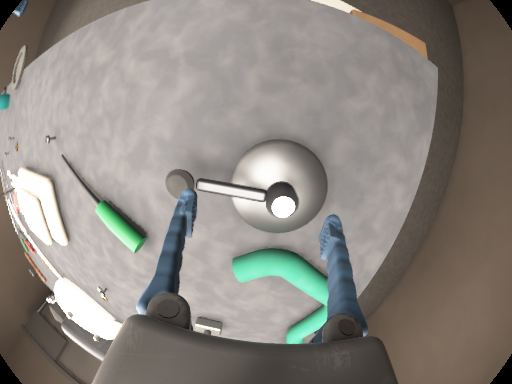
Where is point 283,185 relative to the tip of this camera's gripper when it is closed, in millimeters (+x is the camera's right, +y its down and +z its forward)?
(31, -32, 60)

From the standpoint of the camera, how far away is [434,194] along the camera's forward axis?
109.1 cm

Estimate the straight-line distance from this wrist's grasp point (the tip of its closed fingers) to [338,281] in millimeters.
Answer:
98

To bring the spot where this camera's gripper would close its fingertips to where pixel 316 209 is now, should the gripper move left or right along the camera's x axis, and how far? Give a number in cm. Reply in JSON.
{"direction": "right", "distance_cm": 9.2}

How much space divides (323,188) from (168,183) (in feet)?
0.737

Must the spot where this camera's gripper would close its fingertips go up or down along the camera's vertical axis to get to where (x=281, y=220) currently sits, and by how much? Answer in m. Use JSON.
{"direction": "down", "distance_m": 0.021}

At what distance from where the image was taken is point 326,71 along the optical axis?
22.2cm

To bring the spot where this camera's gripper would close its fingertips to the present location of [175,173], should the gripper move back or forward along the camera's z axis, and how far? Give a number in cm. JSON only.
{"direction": "forward", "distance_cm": 4.5}

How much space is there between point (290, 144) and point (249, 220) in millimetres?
135

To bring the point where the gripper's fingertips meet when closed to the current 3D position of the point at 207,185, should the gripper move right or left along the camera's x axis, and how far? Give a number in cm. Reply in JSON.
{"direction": "left", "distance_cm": 7.0}

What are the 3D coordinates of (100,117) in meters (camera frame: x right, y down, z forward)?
(-0.314, -0.150, 0.252)

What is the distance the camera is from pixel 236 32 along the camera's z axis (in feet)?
0.670

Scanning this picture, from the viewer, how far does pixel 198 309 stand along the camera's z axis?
0.426 m

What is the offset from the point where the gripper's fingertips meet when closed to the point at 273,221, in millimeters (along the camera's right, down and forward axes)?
(23, 23, 109)

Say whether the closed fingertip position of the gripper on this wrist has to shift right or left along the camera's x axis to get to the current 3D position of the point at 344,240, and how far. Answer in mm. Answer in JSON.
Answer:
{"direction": "right", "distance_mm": 68}

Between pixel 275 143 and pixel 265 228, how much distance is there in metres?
0.137

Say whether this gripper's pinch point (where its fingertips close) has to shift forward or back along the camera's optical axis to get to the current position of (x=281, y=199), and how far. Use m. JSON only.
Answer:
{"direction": "forward", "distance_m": 0.045}

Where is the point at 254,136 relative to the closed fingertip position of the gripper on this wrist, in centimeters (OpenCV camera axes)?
(-0.7, -10.6, 8.9)

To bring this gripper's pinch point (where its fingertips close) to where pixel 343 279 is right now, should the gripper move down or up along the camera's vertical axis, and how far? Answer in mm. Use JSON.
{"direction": "down", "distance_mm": 29}

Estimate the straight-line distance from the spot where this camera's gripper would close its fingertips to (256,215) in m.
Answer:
0.109
